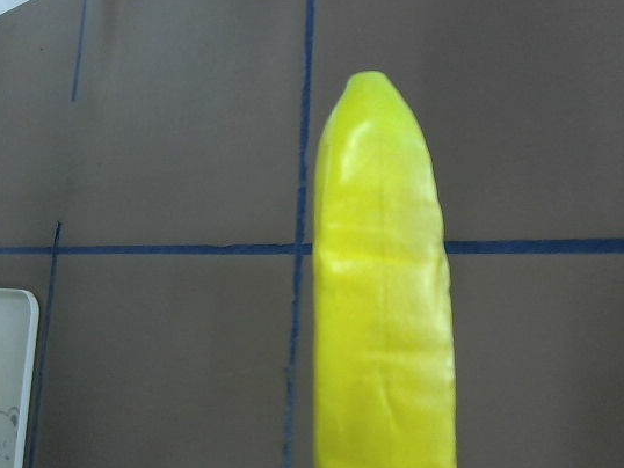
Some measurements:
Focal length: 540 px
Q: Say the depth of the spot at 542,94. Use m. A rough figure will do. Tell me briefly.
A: The spot at 542,94 sits 0.39 meters from the camera.
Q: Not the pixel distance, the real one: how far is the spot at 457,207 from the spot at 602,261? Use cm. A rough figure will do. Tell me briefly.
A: The spot at 457,207 and the spot at 602,261 sit about 11 centimeters from each other.
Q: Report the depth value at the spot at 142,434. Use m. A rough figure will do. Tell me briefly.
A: In this image, the depth of the spot at 142,434 is roughly 0.58 meters.
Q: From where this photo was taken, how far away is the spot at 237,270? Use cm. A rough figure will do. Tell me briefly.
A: From the viewpoint of this photo, the spot at 237,270 is 53 centimeters away.
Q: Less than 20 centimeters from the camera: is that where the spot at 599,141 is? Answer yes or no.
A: no
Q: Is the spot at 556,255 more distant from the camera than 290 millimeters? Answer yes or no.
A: yes
